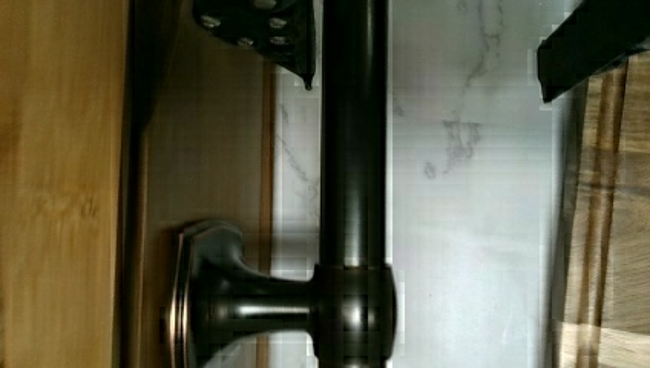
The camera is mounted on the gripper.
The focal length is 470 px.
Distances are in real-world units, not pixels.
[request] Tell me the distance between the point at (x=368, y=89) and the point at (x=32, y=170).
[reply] About 9.4 centimeters, straight-line.
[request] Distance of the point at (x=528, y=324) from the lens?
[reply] 21.1 centimeters, roughly.
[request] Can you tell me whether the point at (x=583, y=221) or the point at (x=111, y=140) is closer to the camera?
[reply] The point at (x=111, y=140), by the look of it.
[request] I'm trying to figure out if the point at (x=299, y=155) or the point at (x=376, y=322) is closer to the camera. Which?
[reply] Should be the point at (x=376, y=322).
